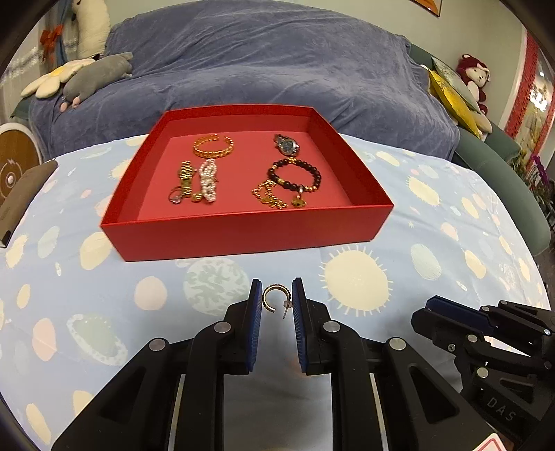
Who's farther from the camera here, pixel (229, 258) or pixel (312, 101)? Answer: Pixel (312, 101).
Distance between pixel (266, 380) and pixel (261, 222) please
A rough figure will do. Answer: 0.11m.
Tell me whether pixel (223, 158) is closer to the camera than pixel (352, 334). Reply YES or NO. Answer: NO.
